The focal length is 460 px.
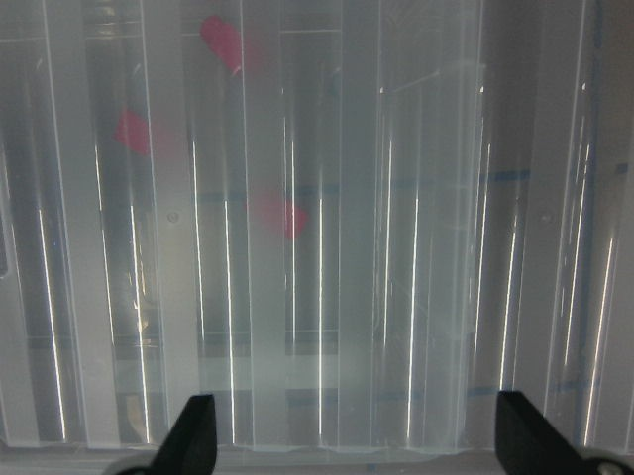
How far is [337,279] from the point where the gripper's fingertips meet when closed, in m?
0.149

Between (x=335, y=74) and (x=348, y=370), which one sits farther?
(x=348, y=370)

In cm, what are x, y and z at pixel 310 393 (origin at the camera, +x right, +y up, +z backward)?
(-0.9, -11.1, -31.9)

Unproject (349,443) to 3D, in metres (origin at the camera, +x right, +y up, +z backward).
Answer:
(0.019, -0.149, -0.326)

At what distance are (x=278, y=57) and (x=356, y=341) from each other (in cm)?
19.1

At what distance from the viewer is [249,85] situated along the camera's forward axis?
0.281 metres

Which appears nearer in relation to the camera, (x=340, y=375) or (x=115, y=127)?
(x=115, y=127)

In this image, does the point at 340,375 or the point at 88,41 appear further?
the point at 340,375

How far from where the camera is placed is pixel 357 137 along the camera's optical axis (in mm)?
288

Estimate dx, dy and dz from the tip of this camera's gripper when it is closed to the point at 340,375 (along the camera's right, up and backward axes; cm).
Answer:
(0.1, -3.8, -15.8)

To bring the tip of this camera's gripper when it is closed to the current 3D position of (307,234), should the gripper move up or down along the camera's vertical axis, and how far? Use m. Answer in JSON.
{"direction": "up", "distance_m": 0.060}

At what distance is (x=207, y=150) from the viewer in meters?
0.288

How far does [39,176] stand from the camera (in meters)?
0.289

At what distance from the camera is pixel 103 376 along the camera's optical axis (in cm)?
31.5

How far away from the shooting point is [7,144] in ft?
0.936

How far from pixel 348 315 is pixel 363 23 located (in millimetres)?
186

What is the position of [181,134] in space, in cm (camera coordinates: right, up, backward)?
(-8.8, 6.3, -28.6)

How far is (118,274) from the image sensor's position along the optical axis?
0.991ft

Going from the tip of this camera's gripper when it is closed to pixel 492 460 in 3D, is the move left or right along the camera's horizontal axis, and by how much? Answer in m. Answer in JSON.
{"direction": "right", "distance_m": 0.111}

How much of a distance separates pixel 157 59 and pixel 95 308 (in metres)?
0.166

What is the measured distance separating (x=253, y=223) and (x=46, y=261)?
0.139m

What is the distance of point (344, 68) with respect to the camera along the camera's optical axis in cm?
28.1

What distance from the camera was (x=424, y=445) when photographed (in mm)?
328

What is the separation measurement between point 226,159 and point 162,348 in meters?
0.136

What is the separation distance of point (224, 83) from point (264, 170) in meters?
0.058
